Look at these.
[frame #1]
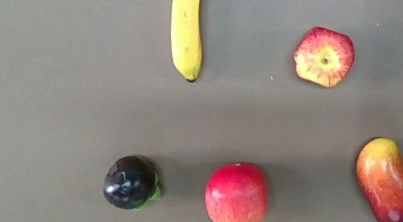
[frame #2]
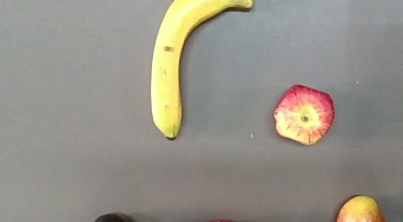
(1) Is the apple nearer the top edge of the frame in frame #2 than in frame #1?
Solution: No
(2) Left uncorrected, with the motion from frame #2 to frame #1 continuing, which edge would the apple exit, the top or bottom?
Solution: Top
